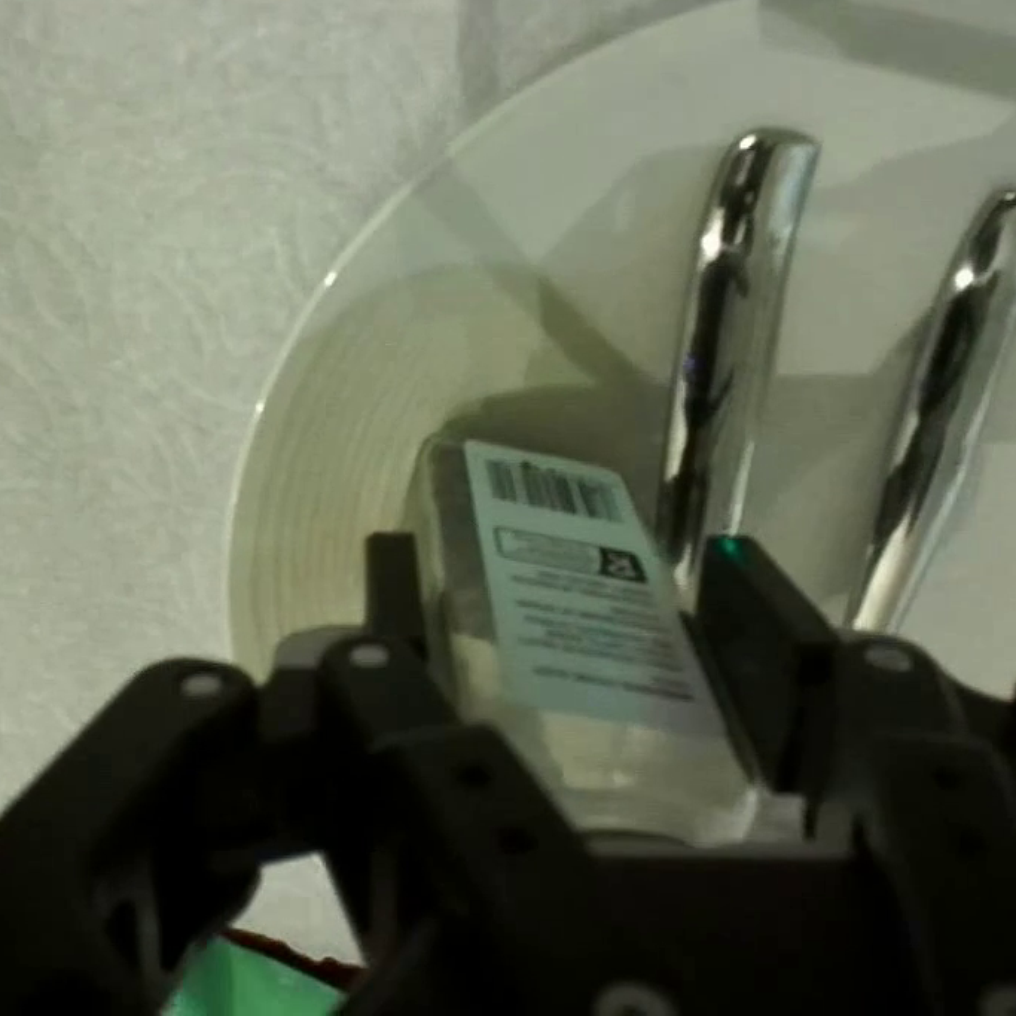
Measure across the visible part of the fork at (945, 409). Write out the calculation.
True size ≈ 1.5 cm
Edge pixels: (905, 395), (982, 422)
Apparent size = √((982 - 905)² + (422 - 395)²) = 82 px
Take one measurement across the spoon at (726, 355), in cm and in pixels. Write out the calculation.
True size ≈ 1.7 cm
Edge pixels: (681, 346), (773, 365)
Apparent size = √((773 - 681)² + (365 - 346)²) = 94 px
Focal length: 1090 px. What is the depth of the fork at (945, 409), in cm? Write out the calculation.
Depth = focal length × true size / apparent size = 1090 × 1.5 / 82 = 19.9 cm
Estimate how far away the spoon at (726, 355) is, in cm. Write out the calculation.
Depth = focal length × true size / apparent size = 1090 × 1.7 / 94 = 19.7 cm
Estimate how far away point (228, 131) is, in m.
0.203
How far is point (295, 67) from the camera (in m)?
0.197
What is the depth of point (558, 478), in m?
0.189
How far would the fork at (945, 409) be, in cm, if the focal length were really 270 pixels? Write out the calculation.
Depth = focal length × true size / apparent size = 270 × 1.5 / 82 = 4.9 cm
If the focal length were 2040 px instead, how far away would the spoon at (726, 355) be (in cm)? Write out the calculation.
Depth = focal length × true size / apparent size = 2040 × 1.7 / 94 = 36.9 cm
